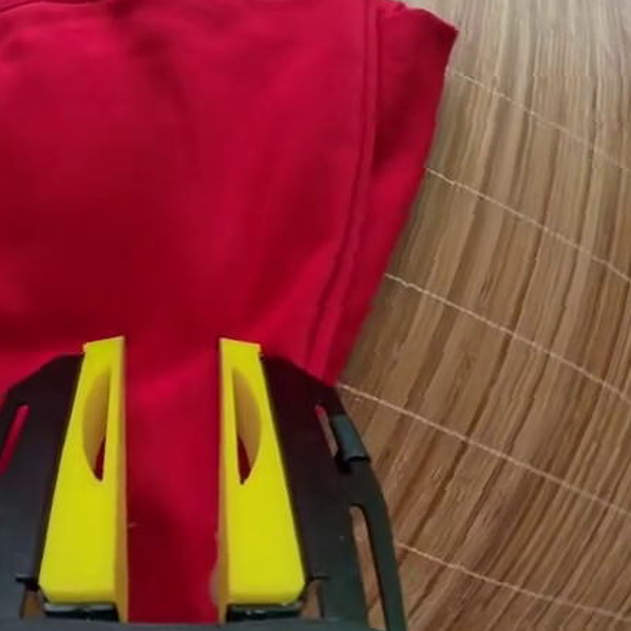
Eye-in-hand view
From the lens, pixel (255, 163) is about 15.2 centimeters away.
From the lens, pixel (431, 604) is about 16.7 centimeters away.
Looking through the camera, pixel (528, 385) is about 17.4 centimeters away.
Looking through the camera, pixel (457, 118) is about 17.6 centimeters away.
